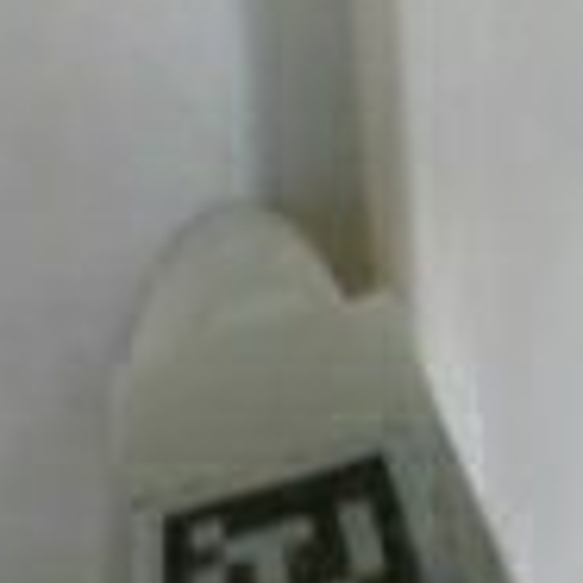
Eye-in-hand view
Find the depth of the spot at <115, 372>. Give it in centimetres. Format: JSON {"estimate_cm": 13.5}
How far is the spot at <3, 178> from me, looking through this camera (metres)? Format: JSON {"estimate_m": 0.129}
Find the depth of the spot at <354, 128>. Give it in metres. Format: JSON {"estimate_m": 0.134}
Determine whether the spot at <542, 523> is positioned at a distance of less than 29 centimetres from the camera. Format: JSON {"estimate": true}
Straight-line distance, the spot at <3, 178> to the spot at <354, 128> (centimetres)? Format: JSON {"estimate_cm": 4.7}
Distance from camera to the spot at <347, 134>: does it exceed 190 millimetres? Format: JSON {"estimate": false}
